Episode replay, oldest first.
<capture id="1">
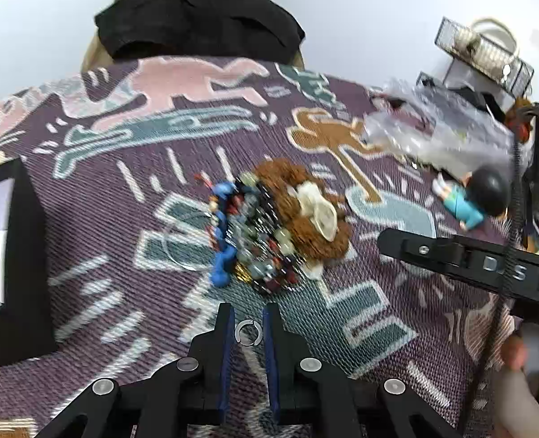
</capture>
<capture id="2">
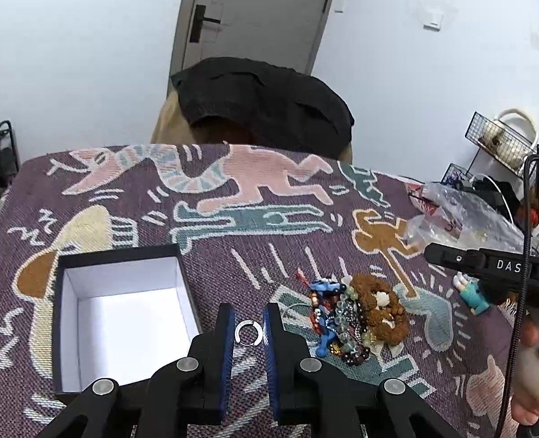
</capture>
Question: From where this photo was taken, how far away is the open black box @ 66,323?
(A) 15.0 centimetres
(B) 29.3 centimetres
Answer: (A) 15.0 centimetres

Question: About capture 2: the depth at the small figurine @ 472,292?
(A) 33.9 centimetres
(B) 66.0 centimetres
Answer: (A) 33.9 centimetres

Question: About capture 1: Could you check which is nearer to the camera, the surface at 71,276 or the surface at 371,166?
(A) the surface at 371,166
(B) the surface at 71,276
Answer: (B) the surface at 71,276

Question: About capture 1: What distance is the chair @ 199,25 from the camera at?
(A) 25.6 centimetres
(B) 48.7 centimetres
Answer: (B) 48.7 centimetres

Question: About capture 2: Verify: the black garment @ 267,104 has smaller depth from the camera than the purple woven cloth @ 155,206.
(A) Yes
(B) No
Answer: (B) No

